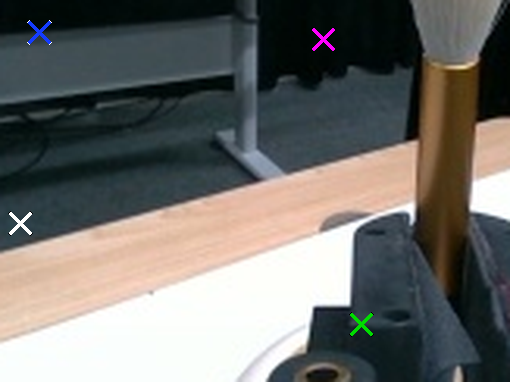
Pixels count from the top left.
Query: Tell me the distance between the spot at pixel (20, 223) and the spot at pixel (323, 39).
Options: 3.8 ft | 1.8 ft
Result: 3.8 ft
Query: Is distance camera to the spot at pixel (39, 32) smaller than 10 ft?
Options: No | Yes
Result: Yes
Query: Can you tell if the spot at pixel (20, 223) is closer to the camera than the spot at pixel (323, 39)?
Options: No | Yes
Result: Yes
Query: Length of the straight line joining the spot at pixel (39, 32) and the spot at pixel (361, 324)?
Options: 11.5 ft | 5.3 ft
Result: 5.3 ft
